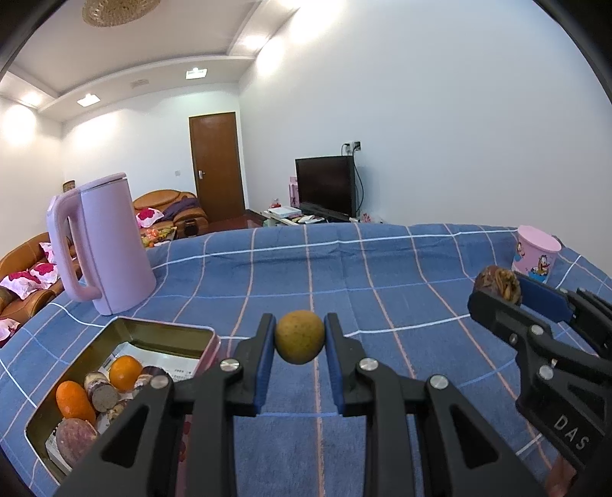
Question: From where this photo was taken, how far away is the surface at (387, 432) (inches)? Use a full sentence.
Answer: Seen from the camera, the surface at (387, 432) lies at a depth of 1.9 inches.

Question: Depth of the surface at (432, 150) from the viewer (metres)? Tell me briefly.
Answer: The surface at (432, 150) sits 1.014 metres from the camera.

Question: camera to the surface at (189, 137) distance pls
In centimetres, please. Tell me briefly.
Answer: The surface at (189, 137) is at a depth of 340.4 centimetres.

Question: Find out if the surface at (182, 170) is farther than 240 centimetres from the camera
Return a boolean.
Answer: True

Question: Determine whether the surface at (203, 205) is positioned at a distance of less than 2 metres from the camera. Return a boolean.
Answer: False

